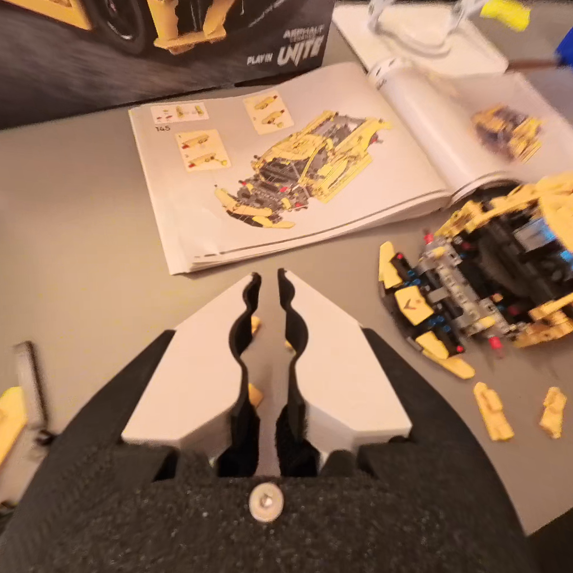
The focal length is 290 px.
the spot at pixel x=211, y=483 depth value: 5.0 cm.
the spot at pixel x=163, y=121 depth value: 28.3 cm.
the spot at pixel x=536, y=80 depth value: 44.5 cm.
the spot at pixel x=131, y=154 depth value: 26.3 cm.
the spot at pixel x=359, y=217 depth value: 26.3 cm.
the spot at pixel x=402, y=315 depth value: 22.9 cm.
